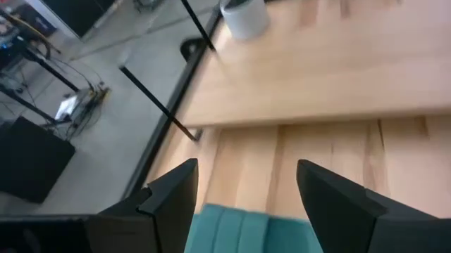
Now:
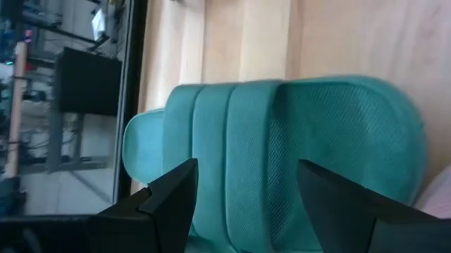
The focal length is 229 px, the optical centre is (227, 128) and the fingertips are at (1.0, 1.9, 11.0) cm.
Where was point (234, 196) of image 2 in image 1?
out of view
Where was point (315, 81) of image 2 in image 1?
[286, 219]
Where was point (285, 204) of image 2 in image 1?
out of view
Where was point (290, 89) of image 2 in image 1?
[274, 221]
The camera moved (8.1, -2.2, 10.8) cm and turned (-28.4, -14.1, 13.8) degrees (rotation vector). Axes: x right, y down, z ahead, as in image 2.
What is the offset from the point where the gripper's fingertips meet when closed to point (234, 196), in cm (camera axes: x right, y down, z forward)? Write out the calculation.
In image 1: out of view, so can't triangulate
Depth by eye ≈ 11.9 cm
Right of the camera = (x − centre x) × depth / focal length = (234 − 227) × 11.9 / 229 = 0.4 cm
Down from the camera = (y − centre y) × depth / focal length = (196 − 128) × 11.9 / 229 = 3.5 cm
From the fingertips = (right, down, depth) − fingertips = (0.4, 3.5, 11.9) − (1.0, 1.9, 11.0) = (-0.6, 1.6, 0.9) cm
Between the fingers? no
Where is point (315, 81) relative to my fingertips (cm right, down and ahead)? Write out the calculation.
In image 1: (286, 219)
Lens distortion: small
Without the rotation = (286, 219) rotated by (28.4, 14.1, -13.8) degrees = (355, 80)
Shift in x = 355 − 315 = 40 px
Pixels from centre = 355 − 227 = 128 px
Depth = (focal length × move right − pixels from centre × move ahead) / shift = (229 × 8.1 − 128 × 10.8) / 40 = (1854.9 − 1382.4) / 40 = 472.5 / 40 = 11.8 cm
Right of the camera = (x − centre x) × depth / focal length = (315 − 227) × 11.8 / 229 = 4.5 cm
Down from the camera = (y − centre y) × depth / focal length = (81 − 128) × 11.8 / 229 = -2.4 cm
From the fingertips = (right, down, depth) − fingertips = (4.5, -2.4, 11.8) − (1.0, 1.9, 11.0) = (3.5, -4.3, 0.8) cm
Between the fingers? no
